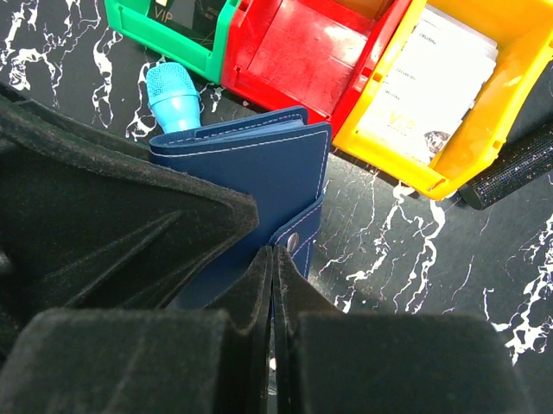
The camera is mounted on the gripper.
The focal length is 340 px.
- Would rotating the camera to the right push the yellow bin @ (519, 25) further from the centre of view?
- no
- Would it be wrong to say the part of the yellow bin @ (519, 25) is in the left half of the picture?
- yes
